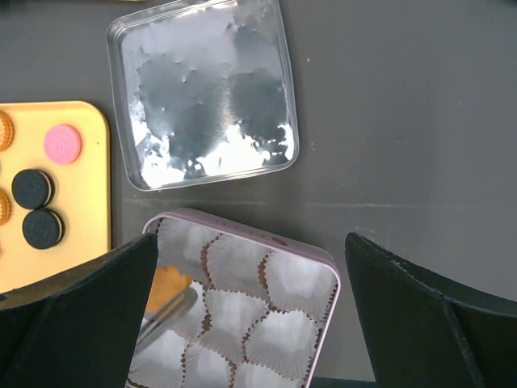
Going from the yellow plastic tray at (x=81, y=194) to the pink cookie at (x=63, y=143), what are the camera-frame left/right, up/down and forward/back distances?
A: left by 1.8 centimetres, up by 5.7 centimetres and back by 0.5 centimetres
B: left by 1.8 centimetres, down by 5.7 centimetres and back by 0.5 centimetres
A
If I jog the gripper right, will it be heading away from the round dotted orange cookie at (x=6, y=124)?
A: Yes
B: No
A
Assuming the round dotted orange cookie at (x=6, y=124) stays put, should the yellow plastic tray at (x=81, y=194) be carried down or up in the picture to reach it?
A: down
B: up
B
